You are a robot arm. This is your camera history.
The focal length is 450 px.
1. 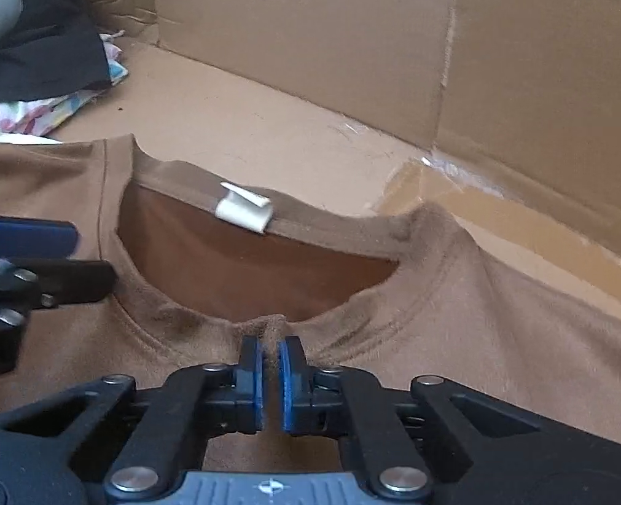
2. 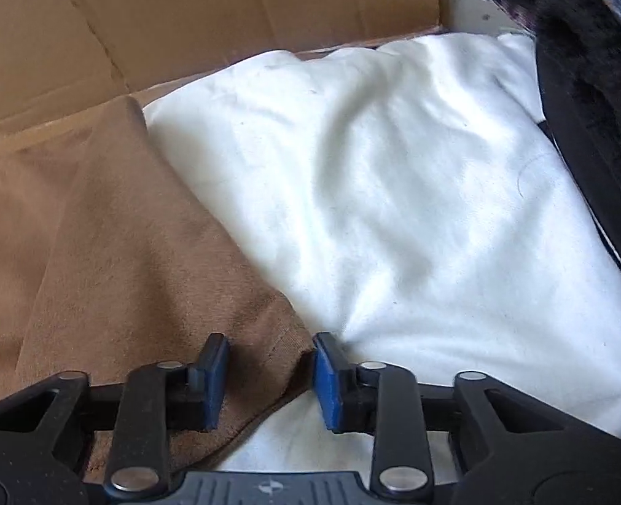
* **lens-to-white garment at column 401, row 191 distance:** 0.183 m
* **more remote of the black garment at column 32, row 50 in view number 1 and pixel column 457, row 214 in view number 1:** The black garment at column 32, row 50 in view number 1
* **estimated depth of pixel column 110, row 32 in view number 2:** 0.273 m
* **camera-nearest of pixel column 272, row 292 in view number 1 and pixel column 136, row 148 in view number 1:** Pixel column 272, row 292 in view number 1
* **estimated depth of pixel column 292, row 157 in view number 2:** 0.196 m
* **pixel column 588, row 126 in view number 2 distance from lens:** 0.126 m
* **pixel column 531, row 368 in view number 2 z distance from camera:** 0.139 m
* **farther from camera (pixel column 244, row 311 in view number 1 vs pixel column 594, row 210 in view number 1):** Pixel column 594, row 210 in view number 1
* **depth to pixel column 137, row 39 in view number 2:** 0.280 m
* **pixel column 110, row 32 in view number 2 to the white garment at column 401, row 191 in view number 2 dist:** 0.235 m
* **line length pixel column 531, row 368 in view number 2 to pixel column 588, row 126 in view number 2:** 0.082 m
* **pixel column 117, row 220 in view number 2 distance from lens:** 0.189 m
